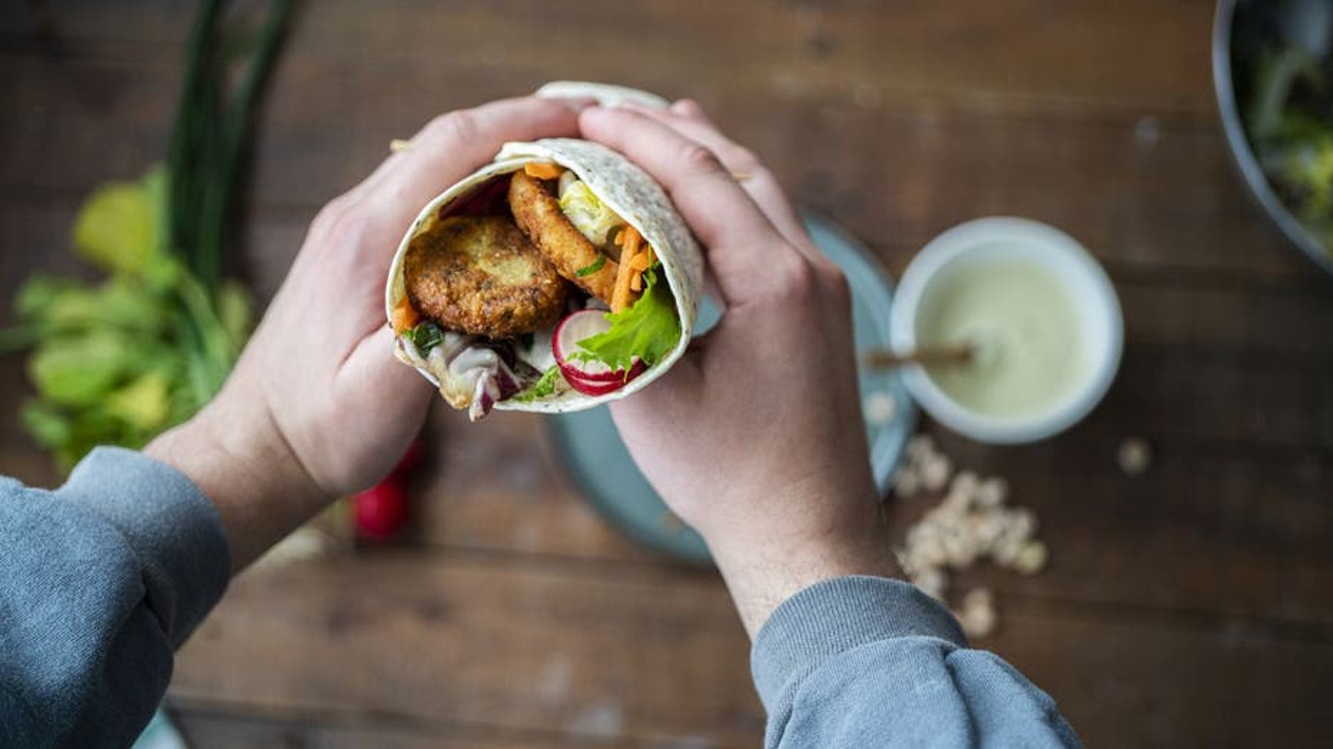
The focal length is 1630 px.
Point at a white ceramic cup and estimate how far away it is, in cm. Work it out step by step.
Pixel: (1073, 282)
Edges: (938, 237), (1090, 408)
Span in the image = sqrt((1090 - 938)^2 + (408 - 237)^2) = 229 px
Physical span: about 9.9 cm
Depth = focal length * physical span / span in the image = 1630 * 9.9 / 229 = 70.5 cm
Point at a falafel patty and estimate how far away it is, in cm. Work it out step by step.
Pixel: (483, 278)
Edges: (405, 255), (564, 302)
Span in the image = sqrt((564 - 405)^2 + (302 - 255)^2) = 166 px
Physical span: about 5.1 cm
Depth = focal length * physical span / span in the image = 1630 * 5.1 / 166 = 50.1 cm
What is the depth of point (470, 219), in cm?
52.2
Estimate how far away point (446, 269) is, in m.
0.50
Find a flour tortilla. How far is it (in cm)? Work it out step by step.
Pixel: (620, 201)
Edges: (417, 370), (655, 184)
Span in the image = sqrt((655 - 417)^2 + (370 - 184)^2) = 302 px
Physical span: about 9.3 cm
Depth = focal length * physical span / span in the image = 1630 * 9.3 / 302 = 50.2 cm
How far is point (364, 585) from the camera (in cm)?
76.4
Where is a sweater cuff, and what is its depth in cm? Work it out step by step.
Pixel: (839, 627)
Edges: (750, 656), (934, 599)
Span in the image = sqrt((934 - 750)^2 + (656 - 599)^2) = 193 px
Physical span: about 6.2 cm
Depth = focal length * physical span / span in the image = 1630 * 6.2 / 193 = 52.4 cm
